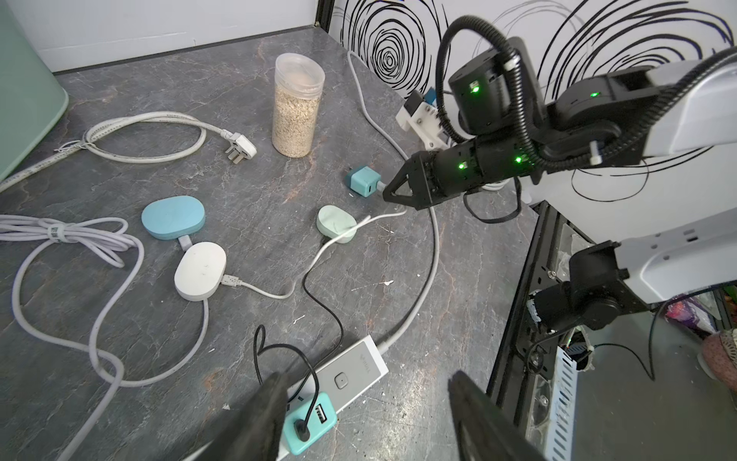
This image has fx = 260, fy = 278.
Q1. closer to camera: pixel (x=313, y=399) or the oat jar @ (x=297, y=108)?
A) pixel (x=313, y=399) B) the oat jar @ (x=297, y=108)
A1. A

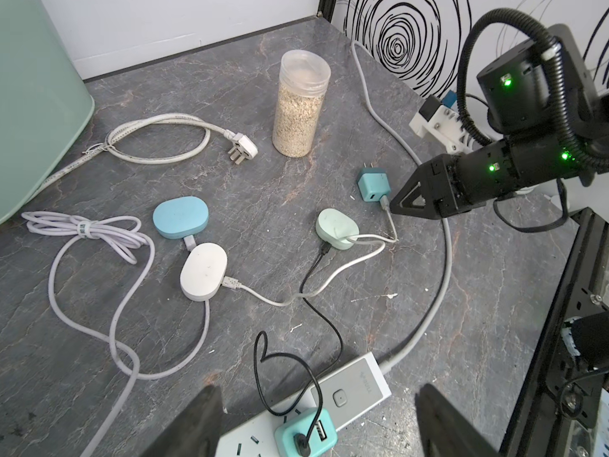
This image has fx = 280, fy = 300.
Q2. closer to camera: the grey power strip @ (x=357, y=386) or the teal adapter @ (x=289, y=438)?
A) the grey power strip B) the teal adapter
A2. B

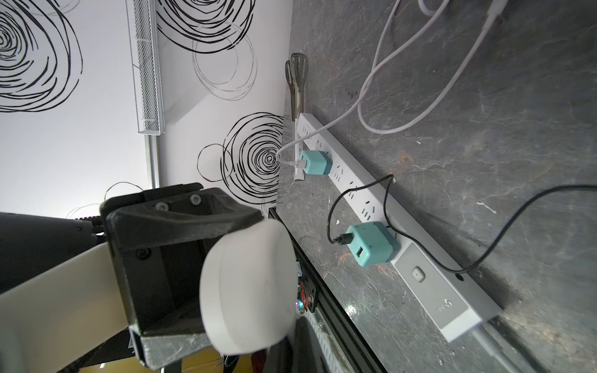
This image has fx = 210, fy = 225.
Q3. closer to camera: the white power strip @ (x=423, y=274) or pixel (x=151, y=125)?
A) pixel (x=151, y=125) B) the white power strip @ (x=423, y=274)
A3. B

